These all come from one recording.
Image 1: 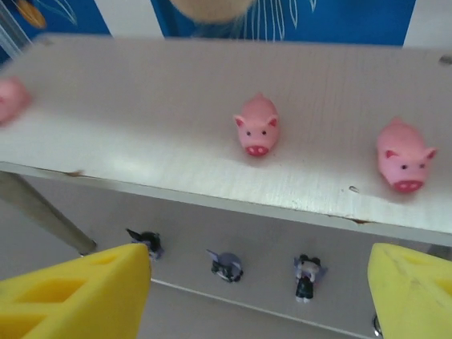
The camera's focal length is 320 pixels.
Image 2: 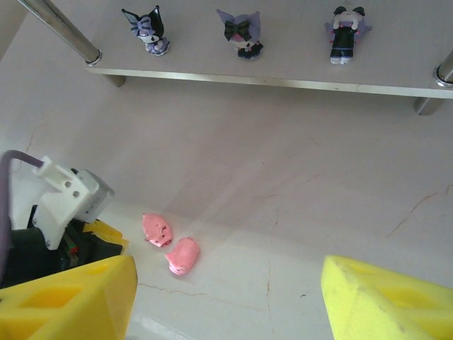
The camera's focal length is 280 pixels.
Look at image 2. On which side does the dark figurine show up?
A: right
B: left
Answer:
B
